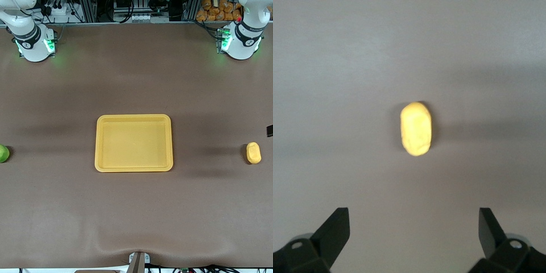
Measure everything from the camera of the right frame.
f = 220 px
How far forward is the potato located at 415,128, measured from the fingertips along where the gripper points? 0.200 metres forward.
